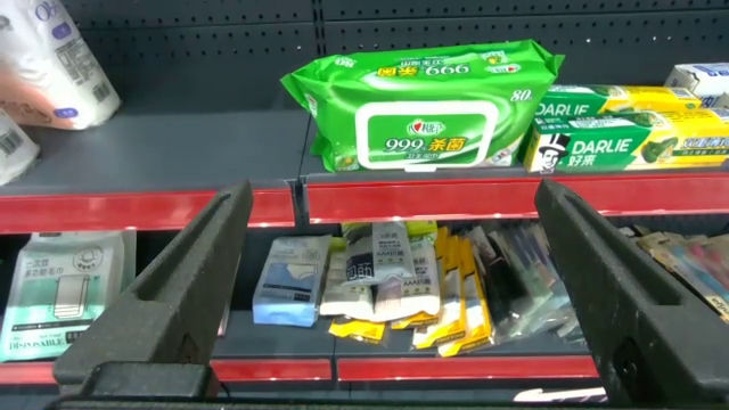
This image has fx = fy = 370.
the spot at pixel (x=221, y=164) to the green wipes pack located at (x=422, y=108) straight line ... 0.224 metres
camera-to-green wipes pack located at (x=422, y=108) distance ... 0.313 metres
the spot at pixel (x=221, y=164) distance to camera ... 0.402 metres
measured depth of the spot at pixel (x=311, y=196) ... 0.374 metres
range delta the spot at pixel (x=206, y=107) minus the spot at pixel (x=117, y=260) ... -0.241 metres
